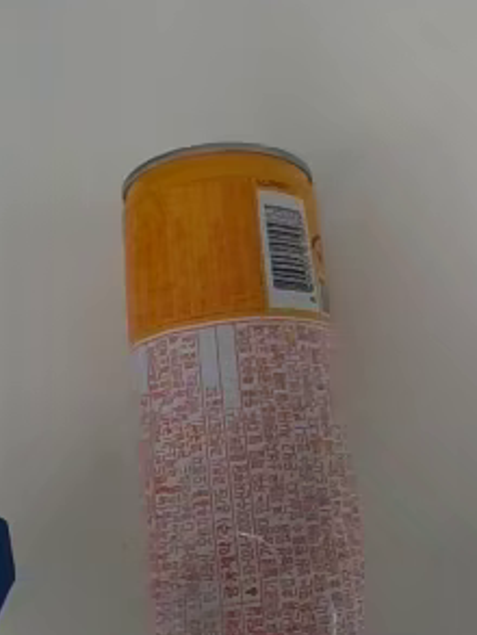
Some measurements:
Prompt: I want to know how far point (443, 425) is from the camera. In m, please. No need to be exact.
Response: 0.23 meters

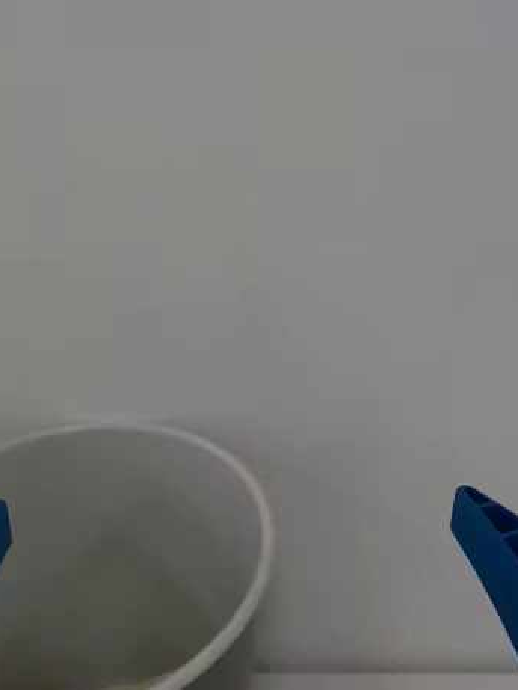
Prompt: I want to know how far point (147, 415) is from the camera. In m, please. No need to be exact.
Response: 0.38 meters

